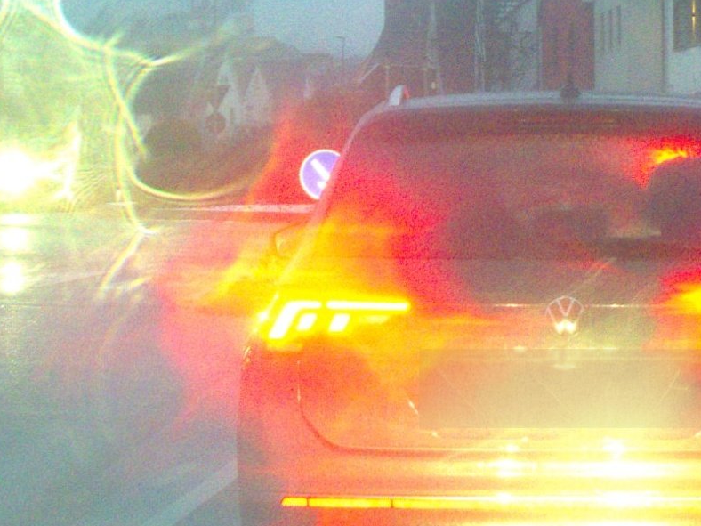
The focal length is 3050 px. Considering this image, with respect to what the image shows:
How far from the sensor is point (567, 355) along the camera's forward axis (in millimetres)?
7692

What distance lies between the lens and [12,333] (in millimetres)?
22034

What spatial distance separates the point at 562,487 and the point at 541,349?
350mm

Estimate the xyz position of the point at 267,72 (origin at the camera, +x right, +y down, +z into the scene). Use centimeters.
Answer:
(-70, -160, 2584)

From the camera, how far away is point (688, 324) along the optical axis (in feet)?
25.1

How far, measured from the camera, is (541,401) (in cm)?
764

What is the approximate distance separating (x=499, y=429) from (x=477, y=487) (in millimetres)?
154

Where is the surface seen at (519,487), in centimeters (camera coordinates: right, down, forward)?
(42, 56, 764)

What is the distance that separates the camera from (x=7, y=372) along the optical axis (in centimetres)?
1870

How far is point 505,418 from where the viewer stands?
7.66 meters

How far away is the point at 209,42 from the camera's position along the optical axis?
25.8 metres

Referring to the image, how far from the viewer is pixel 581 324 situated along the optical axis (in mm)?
7665

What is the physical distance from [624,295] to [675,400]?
29 centimetres

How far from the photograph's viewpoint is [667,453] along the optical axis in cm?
767

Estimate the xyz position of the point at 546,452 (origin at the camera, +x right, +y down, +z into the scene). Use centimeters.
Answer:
(50, 47, 769)

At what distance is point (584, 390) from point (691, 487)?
0.36 metres
